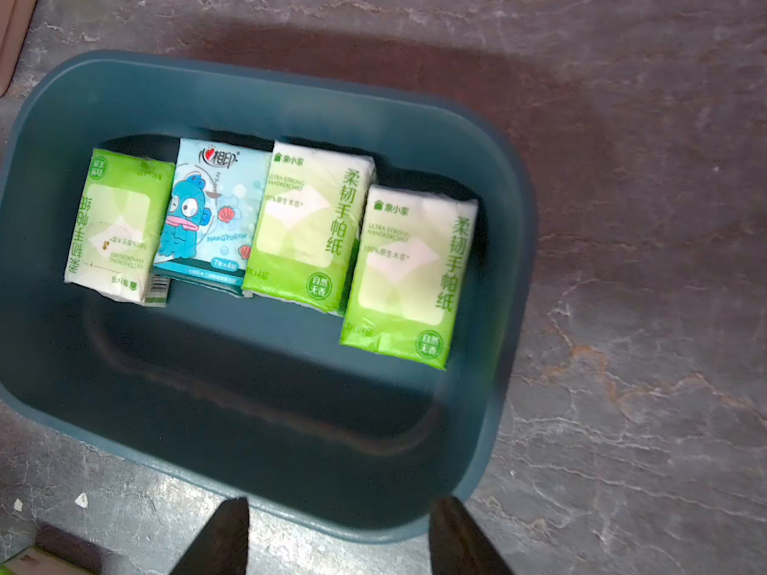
Q1. From the camera's view, can you rule out the light green pocket tissue pack at pixel <416, 231> being to the left of the blue cartoon pack at pixel <220, 176>?
(A) yes (B) no
A1. (A) yes

Q2. To pan the camera from the light green pocket tissue pack at pixel <416, 231> toward the blue cartoon pack at pixel <220, 176>, which way should it turn, left or right?
(A) left (B) right
A2. (A) left

Q3. Which side edge, right or left, could the dark teal plastic tub at pixel <220, 390> reach with the shorter sideways trip?
(A) left (B) right
A3. (A) left

